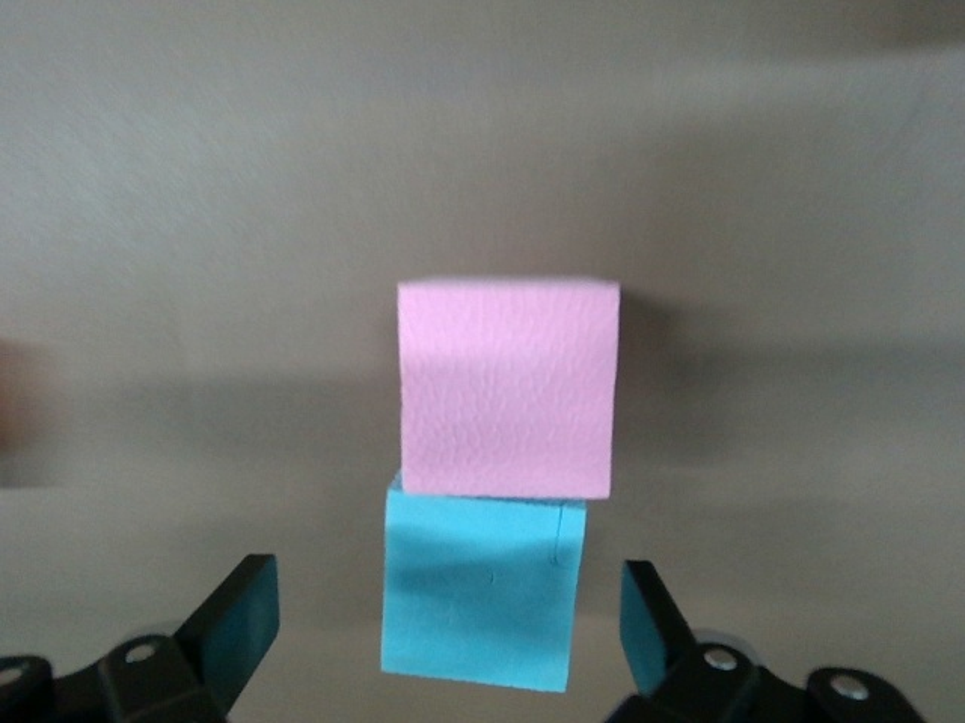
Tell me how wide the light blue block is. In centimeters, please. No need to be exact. 6
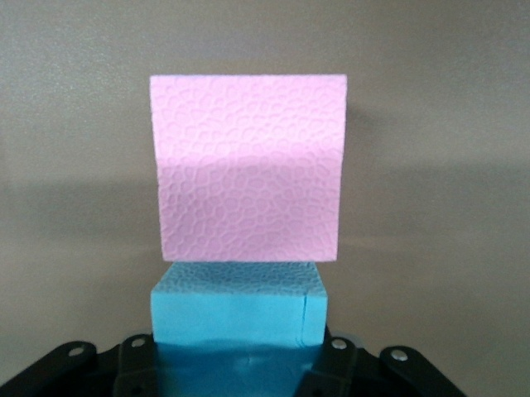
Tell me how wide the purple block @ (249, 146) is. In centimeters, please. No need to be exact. 6
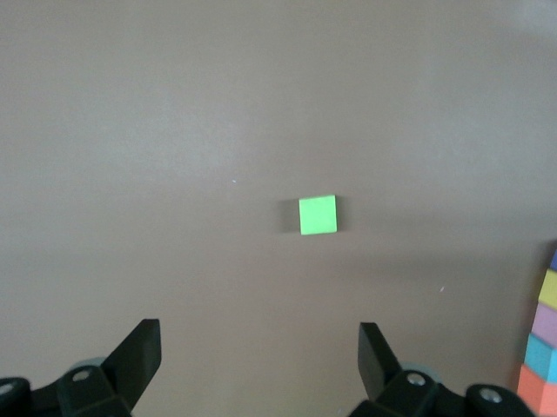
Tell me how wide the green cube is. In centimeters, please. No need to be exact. 6
